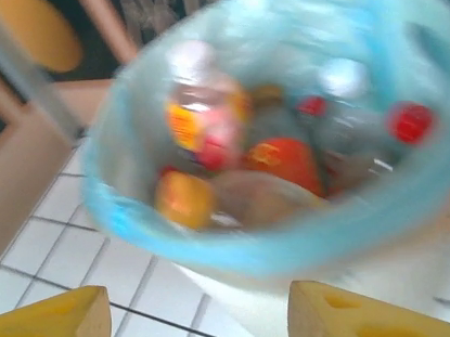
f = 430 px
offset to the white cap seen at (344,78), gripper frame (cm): 13.0 to the right, 3.7 down and 28.5 forward
